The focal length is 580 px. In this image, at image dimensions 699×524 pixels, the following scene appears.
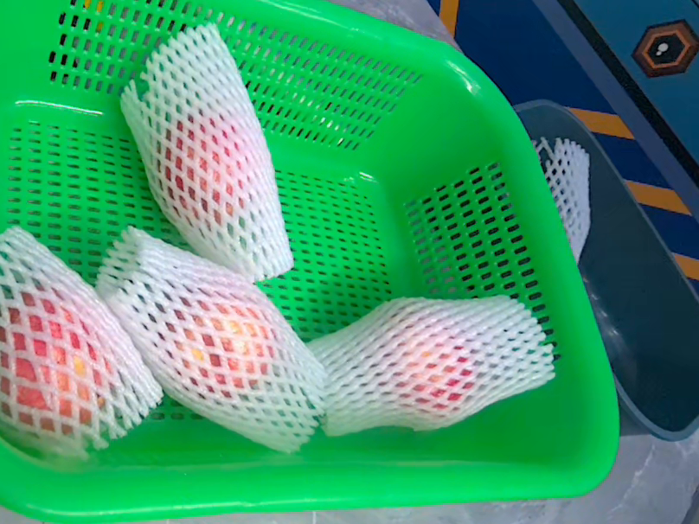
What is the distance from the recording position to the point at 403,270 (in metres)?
0.467

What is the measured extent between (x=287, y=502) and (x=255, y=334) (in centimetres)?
7.9

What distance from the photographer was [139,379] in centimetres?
23.8

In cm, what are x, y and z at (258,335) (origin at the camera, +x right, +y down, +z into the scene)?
(-4.4, 3.3, 27.8)

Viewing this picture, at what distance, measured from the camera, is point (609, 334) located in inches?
23.89

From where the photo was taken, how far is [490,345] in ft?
1.216

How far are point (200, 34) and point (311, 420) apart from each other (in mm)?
208

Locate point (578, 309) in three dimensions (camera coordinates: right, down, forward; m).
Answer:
(0.121, 0.027, 0.401)

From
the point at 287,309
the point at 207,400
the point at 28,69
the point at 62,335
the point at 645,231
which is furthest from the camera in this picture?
the point at 645,231

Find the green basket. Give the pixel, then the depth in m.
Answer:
(232, 488), 0.210 m

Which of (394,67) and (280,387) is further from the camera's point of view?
(394,67)

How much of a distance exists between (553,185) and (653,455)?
0.741 feet

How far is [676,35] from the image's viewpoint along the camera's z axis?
643 mm

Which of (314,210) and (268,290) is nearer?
(268,290)

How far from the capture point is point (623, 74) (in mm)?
674

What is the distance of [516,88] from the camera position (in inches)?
28.62

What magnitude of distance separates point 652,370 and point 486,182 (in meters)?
0.247

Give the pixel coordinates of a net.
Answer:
[210, 161]

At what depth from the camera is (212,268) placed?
28.0 centimetres
